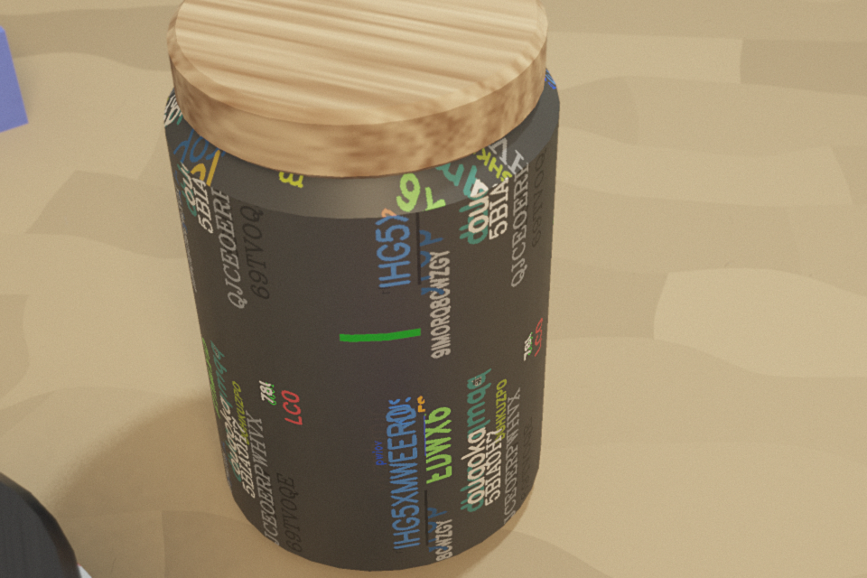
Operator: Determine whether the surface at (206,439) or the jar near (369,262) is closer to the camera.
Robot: The jar near (369,262)
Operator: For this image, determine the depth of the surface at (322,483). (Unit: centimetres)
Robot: 28.3 centimetres
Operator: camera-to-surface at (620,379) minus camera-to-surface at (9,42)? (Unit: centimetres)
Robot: -15.2 centimetres
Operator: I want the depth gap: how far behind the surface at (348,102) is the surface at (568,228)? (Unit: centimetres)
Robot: 18.3 centimetres
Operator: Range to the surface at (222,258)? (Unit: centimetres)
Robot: 25.3 centimetres
